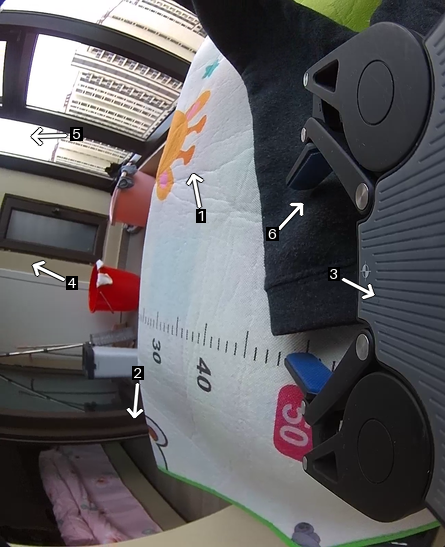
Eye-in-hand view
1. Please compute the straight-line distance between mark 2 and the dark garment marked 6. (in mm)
Around 1332 mm.
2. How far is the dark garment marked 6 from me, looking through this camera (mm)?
It's 148 mm away.
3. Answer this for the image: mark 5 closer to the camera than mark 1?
Nope
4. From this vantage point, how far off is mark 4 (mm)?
Roughly 1574 mm.
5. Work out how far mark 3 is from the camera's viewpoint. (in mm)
Estimated at 58 mm.
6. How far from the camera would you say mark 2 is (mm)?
Roughly 1102 mm from the viewpoint.
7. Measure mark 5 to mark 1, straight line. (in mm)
Somewhere around 1837 mm.
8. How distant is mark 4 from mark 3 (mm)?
Straight line: 2144 mm.
